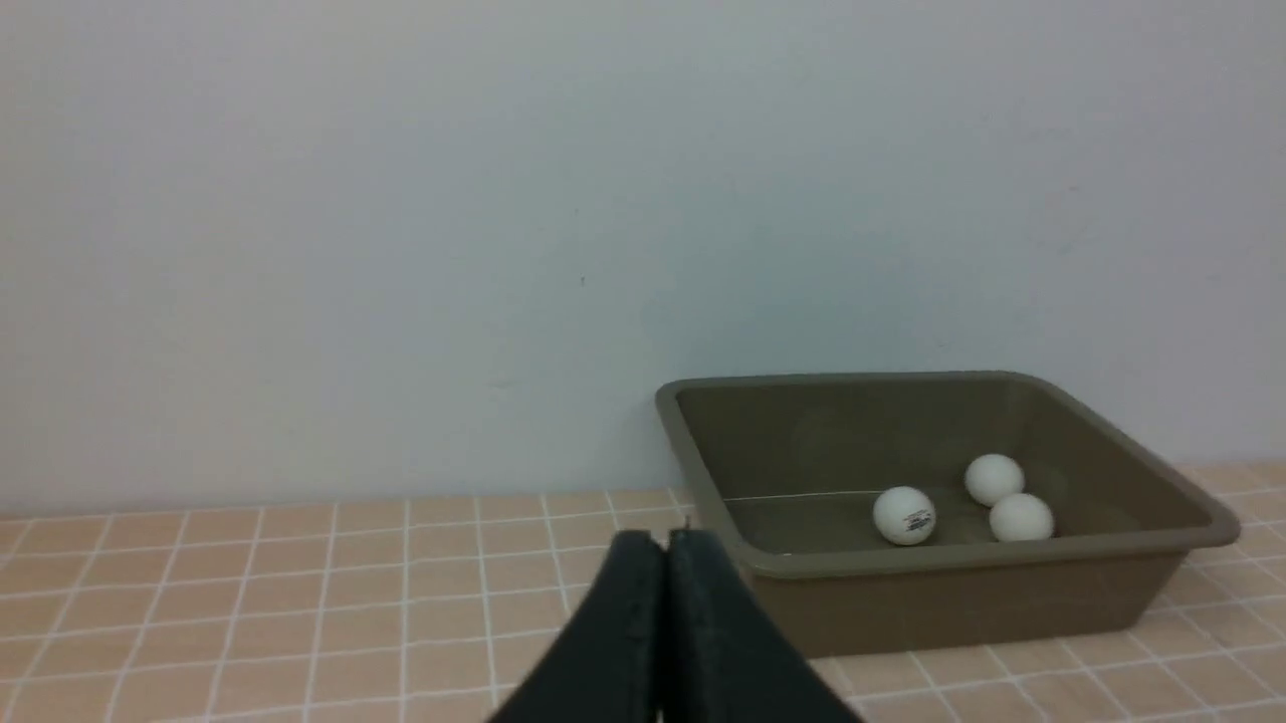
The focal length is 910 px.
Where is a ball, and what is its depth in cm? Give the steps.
Position in the image: (904, 513)
Endpoints: (873, 515), (935, 515)
Apparent span = 935 - 873 = 62 px
Physical span ≈ 4.0 cm
Distance from the camera = focal length * physical span / apparent span = 910 * 4.0 / 62 = 58.7 cm
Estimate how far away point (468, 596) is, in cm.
55.7
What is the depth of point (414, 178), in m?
0.569
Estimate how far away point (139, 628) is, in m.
0.521
